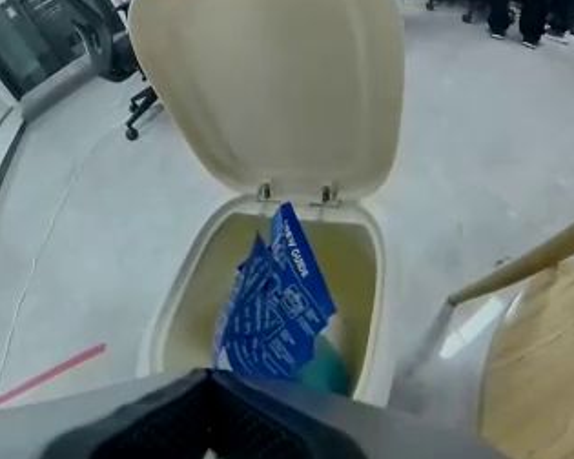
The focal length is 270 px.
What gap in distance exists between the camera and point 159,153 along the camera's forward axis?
3.756ft

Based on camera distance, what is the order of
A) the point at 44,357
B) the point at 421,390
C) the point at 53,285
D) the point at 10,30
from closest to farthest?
the point at 421,390 < the point at 44,357 < the point at 53,285 < the point at 10,30

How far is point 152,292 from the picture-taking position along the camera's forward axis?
70.9 cm

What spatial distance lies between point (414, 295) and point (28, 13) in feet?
15.244

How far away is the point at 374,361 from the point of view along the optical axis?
7.90 inches

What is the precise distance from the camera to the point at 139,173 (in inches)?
42.76

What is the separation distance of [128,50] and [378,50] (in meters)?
1.308

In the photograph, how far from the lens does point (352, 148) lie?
0.224 meters

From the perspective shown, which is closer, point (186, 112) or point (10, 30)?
point (186, 112)

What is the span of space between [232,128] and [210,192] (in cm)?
73.0

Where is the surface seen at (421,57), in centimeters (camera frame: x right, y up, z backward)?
(73.3, 86.4, -129.9)

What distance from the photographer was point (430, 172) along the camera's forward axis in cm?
83.0

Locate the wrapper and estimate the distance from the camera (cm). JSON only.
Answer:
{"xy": [276, 295], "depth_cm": 12.5}

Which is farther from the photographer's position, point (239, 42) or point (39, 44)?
point (39, 44)

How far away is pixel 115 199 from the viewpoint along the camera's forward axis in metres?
1.005

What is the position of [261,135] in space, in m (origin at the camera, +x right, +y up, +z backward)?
(-0.020, 0.081, -0.233)

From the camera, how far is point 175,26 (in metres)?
0.146

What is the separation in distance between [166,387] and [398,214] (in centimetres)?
76.1
